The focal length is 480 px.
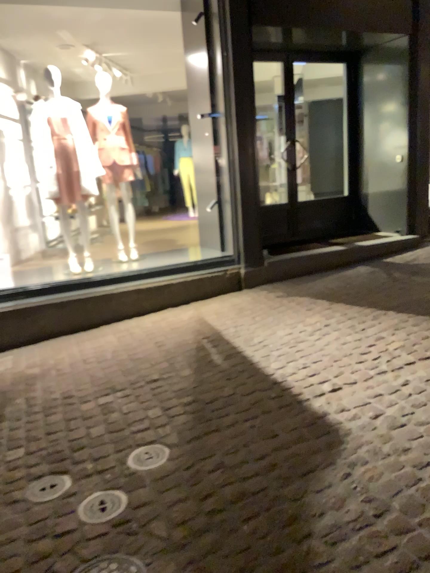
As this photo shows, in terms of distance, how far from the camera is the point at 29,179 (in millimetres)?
4270

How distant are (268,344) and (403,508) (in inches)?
68.8

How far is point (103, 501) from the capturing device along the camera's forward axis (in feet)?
6.72

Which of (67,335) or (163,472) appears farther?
(67,335)

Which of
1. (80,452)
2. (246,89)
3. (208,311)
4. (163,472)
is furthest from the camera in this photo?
(246,89)

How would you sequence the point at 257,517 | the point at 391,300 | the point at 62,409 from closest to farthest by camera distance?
the point at 257,517, the point at 62,409, the point at 391,300

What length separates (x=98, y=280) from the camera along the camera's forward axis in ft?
14.5

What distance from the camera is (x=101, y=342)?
3.94 meters

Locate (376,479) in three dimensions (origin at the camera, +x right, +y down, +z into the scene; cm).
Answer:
(66, 81, 195)

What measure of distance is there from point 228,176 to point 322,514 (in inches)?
138

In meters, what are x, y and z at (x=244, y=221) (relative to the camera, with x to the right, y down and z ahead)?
(0.30, -0.58, 4.79)

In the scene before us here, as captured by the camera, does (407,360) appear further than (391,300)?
No

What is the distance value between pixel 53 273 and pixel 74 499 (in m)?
2.68

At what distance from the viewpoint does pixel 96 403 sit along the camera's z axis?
2.93m

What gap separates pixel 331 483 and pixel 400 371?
3.52 feet

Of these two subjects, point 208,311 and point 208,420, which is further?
point 208,311

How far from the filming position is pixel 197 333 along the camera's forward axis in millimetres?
3863

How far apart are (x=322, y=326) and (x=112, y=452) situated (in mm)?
1887

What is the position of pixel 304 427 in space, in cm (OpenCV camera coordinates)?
(45, 73, 239)

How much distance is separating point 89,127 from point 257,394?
10.3ft

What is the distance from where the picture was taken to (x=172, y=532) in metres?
1.83

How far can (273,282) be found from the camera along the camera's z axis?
499 cm

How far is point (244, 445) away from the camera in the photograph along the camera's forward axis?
2316mm
